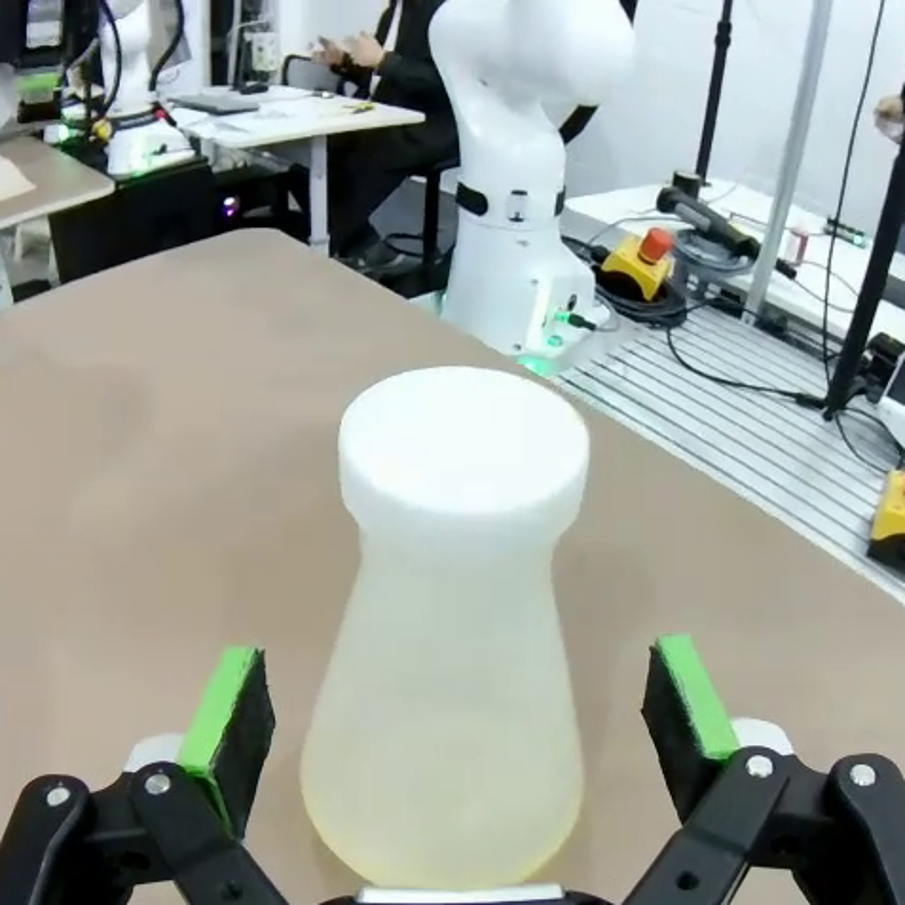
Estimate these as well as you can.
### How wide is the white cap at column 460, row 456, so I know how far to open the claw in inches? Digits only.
1.9

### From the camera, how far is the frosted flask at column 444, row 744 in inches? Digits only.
6.2

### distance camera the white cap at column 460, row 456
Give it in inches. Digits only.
5.1

